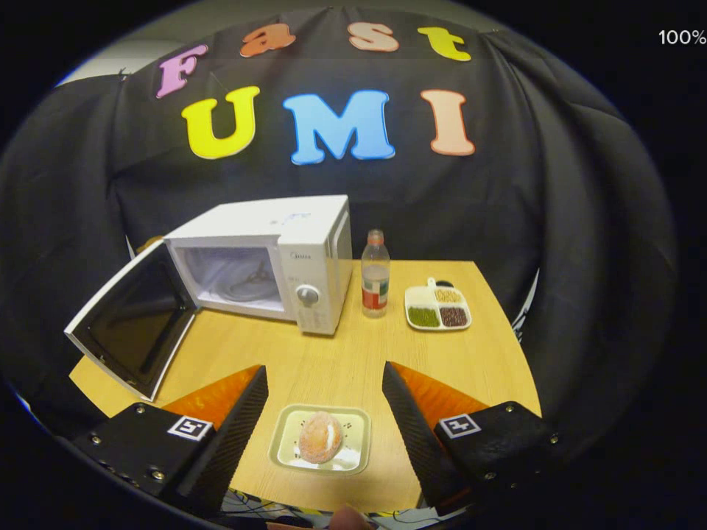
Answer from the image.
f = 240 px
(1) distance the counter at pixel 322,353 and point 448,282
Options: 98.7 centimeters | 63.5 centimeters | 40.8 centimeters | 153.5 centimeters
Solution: 40.8 centimeters
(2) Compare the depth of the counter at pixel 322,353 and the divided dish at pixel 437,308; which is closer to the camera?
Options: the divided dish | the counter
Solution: the counter
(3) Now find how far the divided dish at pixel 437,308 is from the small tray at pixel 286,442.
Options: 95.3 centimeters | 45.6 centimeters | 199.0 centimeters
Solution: 45.6 centimeters
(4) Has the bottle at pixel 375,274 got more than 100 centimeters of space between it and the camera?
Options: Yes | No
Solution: No
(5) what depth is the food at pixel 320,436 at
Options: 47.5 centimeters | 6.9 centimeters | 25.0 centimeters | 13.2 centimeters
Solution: 25.0 centimeters
